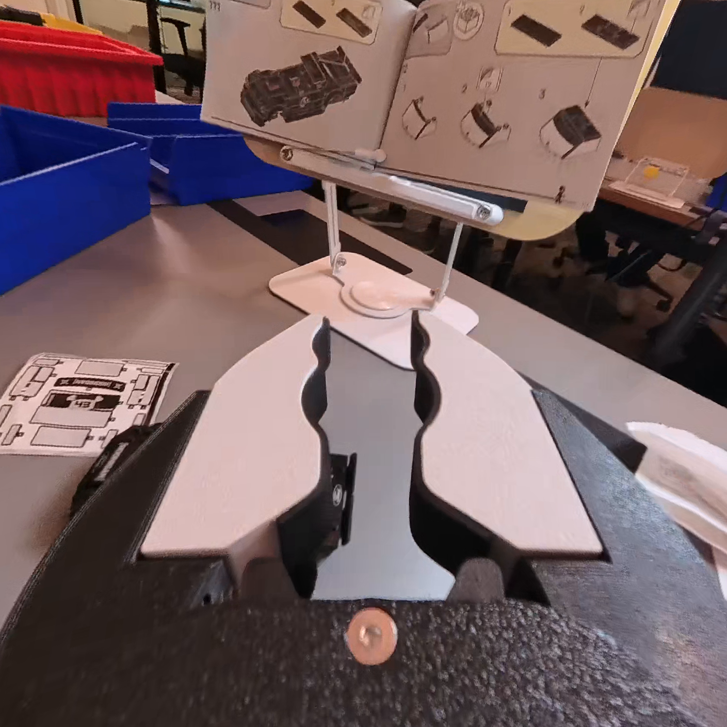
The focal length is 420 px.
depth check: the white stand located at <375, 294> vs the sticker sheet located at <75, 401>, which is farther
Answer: The white stand.
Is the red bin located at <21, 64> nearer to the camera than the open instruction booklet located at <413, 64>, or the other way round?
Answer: The open instruction booklet.
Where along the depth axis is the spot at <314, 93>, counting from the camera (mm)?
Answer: ~352 millimeters.
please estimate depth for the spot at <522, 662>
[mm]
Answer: ~48 millimeters.
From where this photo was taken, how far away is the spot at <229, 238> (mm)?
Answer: ~582 millimeters.
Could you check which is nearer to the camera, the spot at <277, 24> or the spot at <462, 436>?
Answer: The spot at <462, 436>.
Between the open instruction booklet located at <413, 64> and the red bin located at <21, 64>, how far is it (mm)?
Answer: ~675 millimeters.
